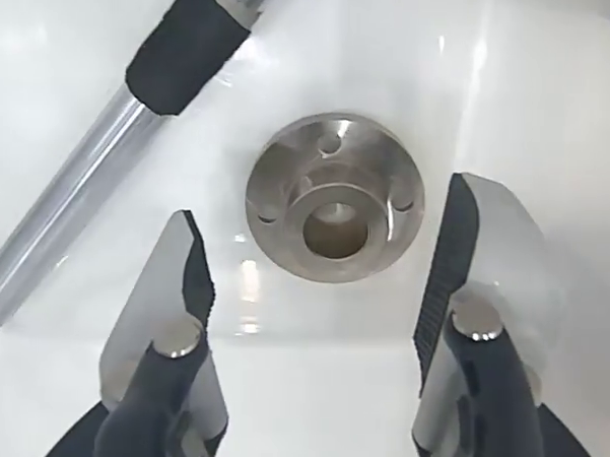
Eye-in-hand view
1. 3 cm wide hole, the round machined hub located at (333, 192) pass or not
No.
